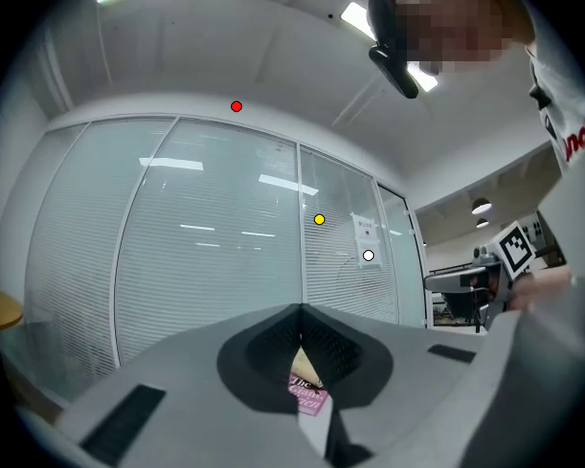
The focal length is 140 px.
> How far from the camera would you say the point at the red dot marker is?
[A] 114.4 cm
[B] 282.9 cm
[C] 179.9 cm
A
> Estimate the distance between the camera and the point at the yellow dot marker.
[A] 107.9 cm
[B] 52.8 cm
A
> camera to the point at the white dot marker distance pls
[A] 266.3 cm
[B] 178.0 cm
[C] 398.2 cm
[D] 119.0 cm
D
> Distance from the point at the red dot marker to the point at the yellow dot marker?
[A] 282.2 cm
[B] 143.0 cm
B
